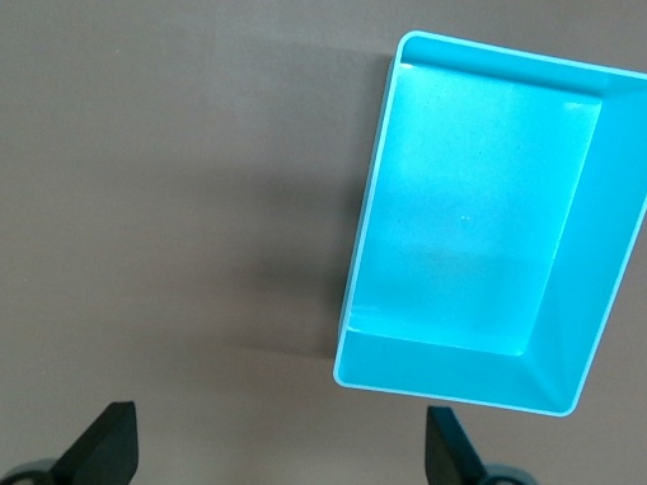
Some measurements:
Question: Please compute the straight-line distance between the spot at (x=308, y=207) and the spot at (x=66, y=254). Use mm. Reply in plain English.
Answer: Straight-line distance, the spot at (x=308, y=207) to the spot at (x=66, y=254): 266 millimeters.

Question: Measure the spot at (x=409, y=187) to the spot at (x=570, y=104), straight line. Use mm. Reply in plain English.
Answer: Measured in 3D, the distance from the spot at (x=409, y=187) to the spot at (x=570, y=104) is 178 millimeters.

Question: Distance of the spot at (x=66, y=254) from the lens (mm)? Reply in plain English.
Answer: Relative to the camera, the spot at (x=66, y=254) sits at a depth of 525 millimeters.

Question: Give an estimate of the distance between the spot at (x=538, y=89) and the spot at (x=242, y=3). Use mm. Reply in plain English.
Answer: A straight line from the spot at (x=538, y=89) to the spot at (x=242, y=3) would be 301 millimeters long.

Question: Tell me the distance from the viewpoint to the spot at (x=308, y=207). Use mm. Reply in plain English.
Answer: The distance between the lens and the spot at (x=308, y=207) is 516 millimeters.

